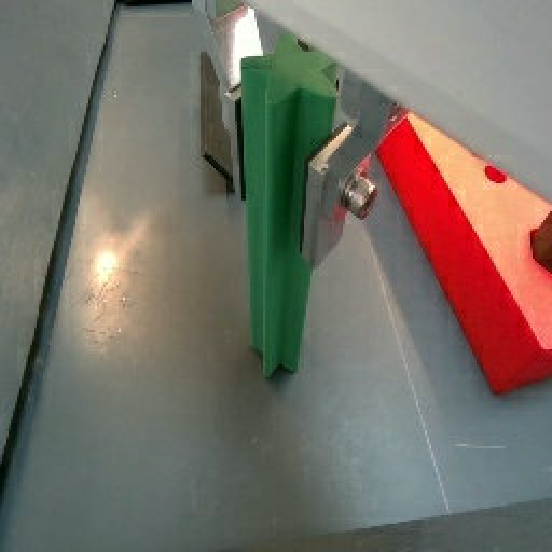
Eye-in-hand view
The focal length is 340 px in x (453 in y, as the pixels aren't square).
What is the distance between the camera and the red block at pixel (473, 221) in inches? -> That's 8.5 in.
